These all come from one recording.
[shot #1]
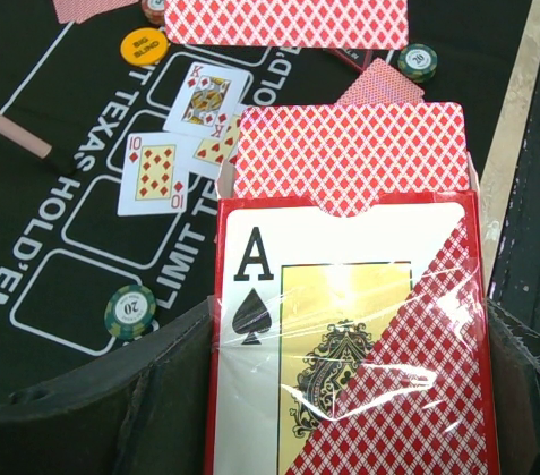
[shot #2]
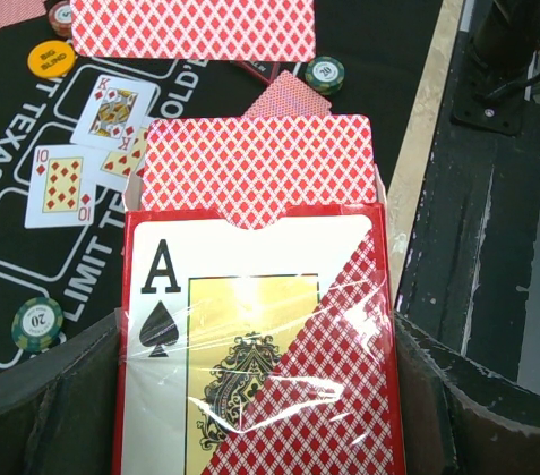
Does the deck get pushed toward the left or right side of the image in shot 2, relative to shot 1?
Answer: Left.
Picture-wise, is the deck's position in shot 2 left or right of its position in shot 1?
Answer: Left.
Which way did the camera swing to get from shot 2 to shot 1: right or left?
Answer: Left.
